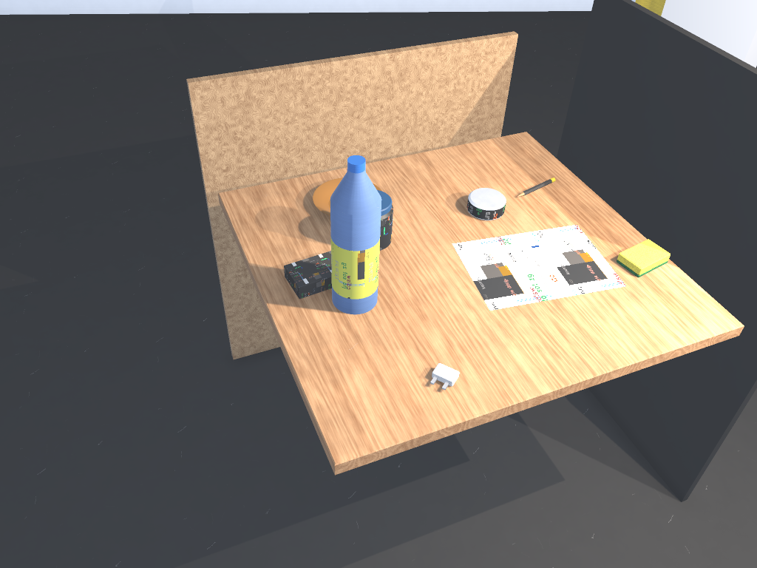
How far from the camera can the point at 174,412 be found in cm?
197.6

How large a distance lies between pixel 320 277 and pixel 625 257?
628mm

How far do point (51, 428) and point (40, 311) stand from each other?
1.646 ft

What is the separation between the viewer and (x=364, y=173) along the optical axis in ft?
3.703

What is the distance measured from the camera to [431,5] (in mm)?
4307

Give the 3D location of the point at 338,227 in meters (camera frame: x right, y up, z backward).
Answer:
(-0.069, 0.097, -1.173)

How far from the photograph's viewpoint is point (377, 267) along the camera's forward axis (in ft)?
4.116

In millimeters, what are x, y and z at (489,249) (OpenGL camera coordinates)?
(234, 73, -1455)

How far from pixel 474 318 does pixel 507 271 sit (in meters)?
0.162

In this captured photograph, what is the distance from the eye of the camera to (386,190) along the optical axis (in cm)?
160.7

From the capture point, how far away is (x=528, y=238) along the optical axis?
4.880 ft

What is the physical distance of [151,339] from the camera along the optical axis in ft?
7.169

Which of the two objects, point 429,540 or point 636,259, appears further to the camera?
point 429,540

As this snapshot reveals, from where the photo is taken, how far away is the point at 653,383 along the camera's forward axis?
180.2 centimetres

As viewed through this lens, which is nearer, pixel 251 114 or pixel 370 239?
pixel 370 239

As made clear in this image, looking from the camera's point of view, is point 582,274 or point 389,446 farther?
point 582,274

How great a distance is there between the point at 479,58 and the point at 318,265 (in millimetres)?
793
